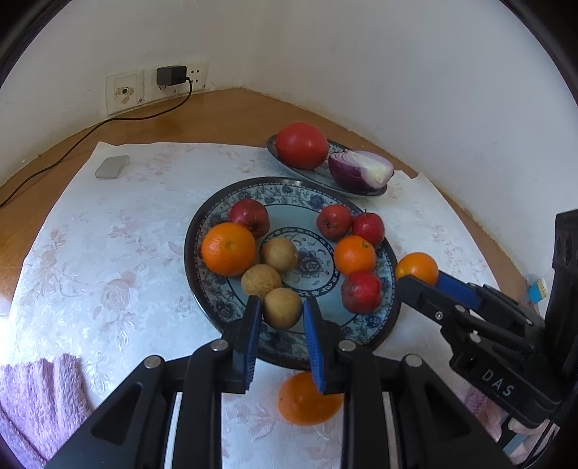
1. Test: the orange at pixel (227, 249) width greater than 1.7cm? Write 1 for yes and 0 for no.
1
2. How far does the camera sit from the tomato at pixel (302, 145) (centimetres)? Answer in a sentence.
Measured from the camera, the tomato at pixel (302, 145) is 23.5cm away.
3. Looking at this photo, what's the depth of the cut red onion at pixel (360, 171) (centimetres)? Answer in a sentence.
The cut red onion at pixel (360, 171) lies at roughly 21.4cm from the camera.
